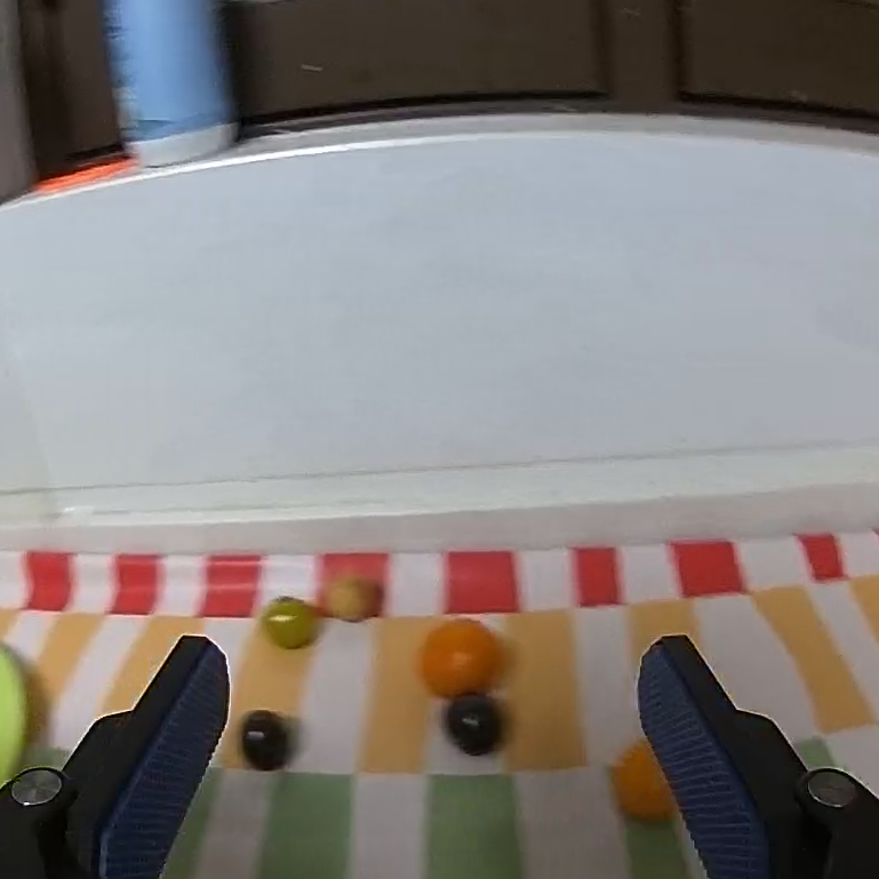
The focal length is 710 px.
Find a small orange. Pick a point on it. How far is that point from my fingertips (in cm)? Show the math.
Where the fingertips would meet: pixel (440, 648), depth ≈ 12.9 cm
Small orange: pixel (457, 660), depth ≈ 31.9 cm
Forward = object depth − fingertip depth = 31.9 − 12.9 = 19.0 cm
Right of the fingertips ≈ 1.0 cm
Down from the fingertips ≈ 5.9 cm
Straight-line distance = √(forward² + right² + down²) = √(19.0² + 1.0² + 5.9²) = 19.9 cm
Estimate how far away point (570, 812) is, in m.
0.27
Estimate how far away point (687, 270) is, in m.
0.35
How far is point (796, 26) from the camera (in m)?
0.34
